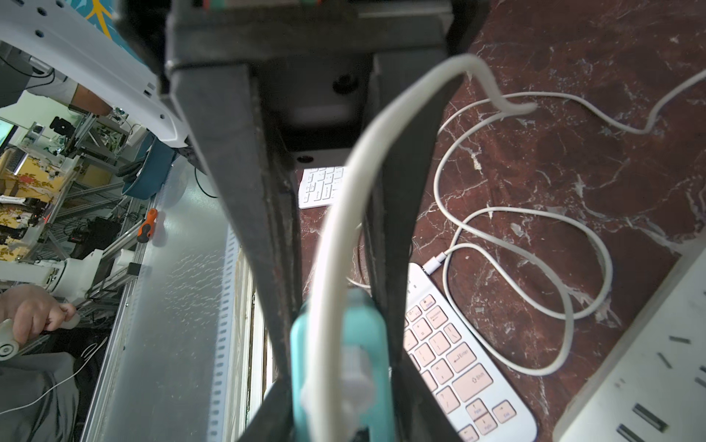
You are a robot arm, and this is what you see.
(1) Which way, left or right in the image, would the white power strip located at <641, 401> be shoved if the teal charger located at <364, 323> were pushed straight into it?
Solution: right
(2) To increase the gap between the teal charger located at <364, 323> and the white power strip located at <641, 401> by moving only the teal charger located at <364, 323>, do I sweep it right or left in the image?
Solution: left
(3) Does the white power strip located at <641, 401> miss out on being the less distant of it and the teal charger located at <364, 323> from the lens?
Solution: yes
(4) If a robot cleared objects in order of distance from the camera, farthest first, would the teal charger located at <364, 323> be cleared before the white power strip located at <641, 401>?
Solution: no
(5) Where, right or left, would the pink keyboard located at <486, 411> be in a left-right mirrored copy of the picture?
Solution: left
